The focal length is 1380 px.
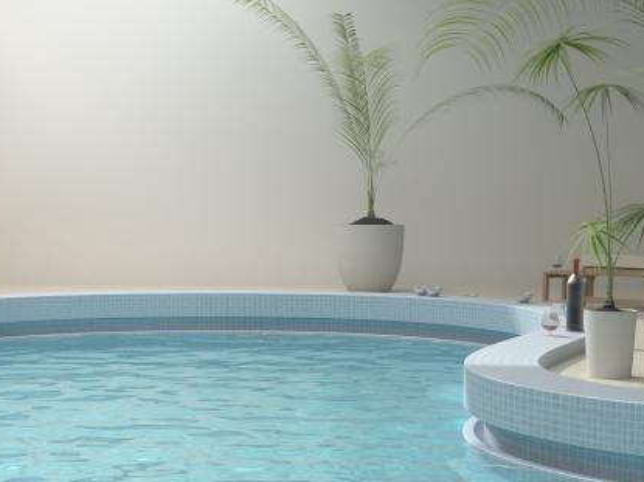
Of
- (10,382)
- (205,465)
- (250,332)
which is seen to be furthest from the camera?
(250,332)

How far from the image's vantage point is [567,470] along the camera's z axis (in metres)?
5.74

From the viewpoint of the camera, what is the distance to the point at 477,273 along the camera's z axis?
14.3 metres

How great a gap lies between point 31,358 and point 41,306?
1.71 m

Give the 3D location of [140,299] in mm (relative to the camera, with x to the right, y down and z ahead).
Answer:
(-1550, 503, 11668)

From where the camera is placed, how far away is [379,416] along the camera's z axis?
23.4 feet

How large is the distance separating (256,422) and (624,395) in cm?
205

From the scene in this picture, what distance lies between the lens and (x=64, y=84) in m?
14.1

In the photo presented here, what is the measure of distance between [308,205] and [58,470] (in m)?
8.76

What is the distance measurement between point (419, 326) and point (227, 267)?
3296 millimetres

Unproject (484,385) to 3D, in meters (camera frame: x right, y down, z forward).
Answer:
(0.72, 0.64, 6.15)

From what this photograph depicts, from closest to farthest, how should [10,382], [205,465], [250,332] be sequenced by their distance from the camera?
1. [205,465]
2. [10,382]
3. [250,332]

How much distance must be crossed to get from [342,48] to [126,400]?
664 cm

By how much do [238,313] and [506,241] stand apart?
3629 mm

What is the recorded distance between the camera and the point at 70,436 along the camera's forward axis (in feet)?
21.0

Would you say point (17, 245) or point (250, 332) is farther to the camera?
point (17, 245)

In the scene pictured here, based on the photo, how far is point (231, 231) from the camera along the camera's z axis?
1416 centimetres

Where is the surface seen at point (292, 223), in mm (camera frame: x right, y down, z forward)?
(-308, -172, 14184)

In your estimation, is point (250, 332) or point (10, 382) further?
point (250, 332)

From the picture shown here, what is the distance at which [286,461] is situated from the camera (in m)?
5.85

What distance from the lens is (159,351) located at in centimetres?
1020

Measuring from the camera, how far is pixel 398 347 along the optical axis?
10.6m

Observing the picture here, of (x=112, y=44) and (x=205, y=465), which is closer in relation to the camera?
(x=205, y=465)
